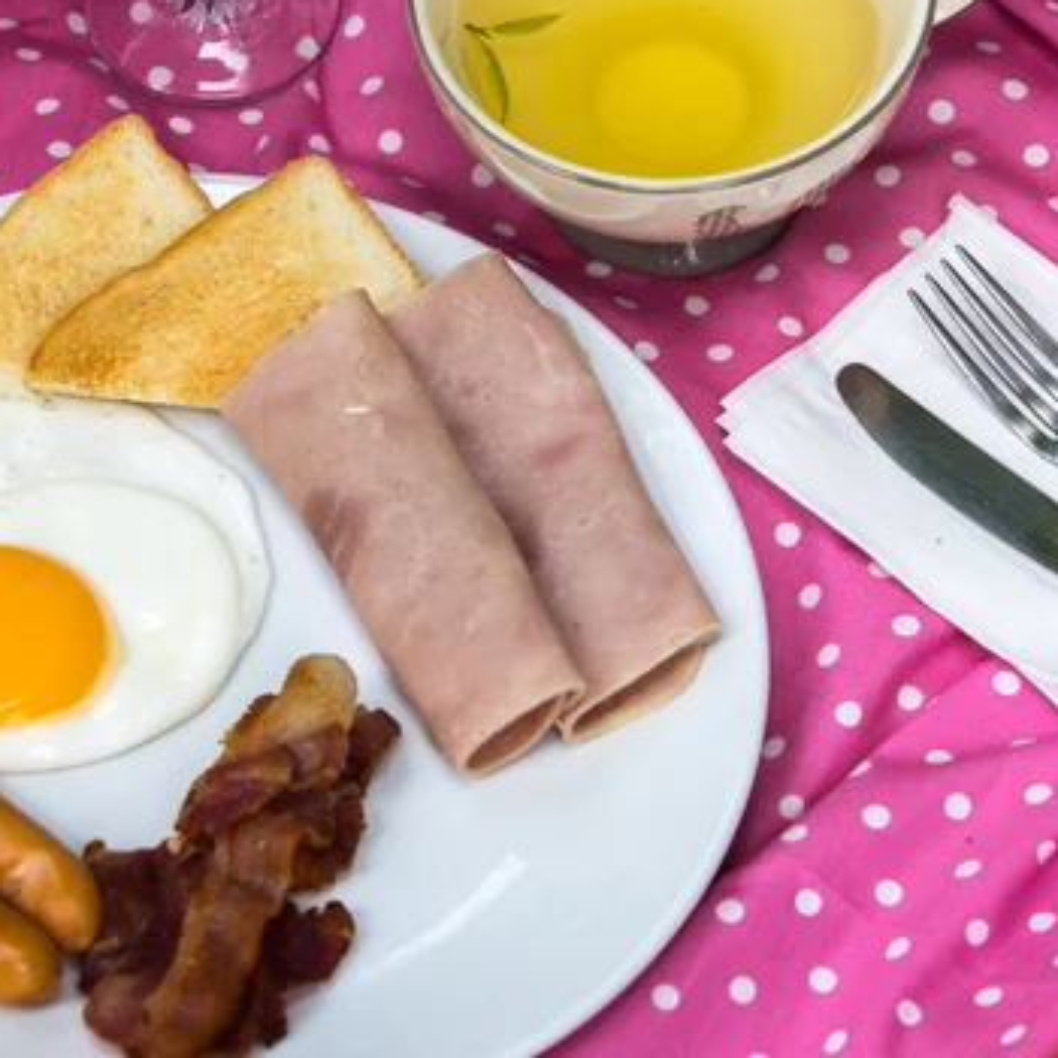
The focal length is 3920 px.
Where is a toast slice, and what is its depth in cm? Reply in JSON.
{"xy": [225, 294], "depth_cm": 80.9}
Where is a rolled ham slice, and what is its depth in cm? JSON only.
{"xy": [409, 533], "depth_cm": 76.4}
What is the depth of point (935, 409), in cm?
82.0
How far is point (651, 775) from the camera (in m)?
0.754
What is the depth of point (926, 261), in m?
0.843
